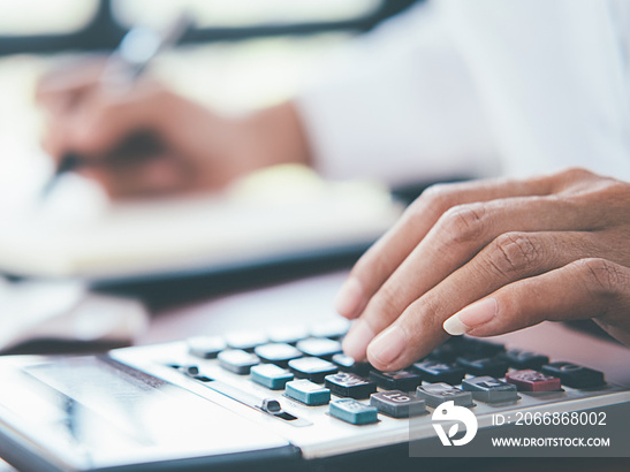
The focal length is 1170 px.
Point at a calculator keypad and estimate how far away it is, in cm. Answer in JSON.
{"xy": [385, 390], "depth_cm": 26.3}
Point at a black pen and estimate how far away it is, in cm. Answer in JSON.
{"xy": [123, 82], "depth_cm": 62.2}
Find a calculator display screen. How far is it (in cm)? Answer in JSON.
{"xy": [131, 416], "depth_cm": 24.5}
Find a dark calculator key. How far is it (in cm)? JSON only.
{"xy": [575, 374], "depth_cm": 26.4}
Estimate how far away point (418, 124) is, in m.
0.61
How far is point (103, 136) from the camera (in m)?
0.56
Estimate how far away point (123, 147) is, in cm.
57.8
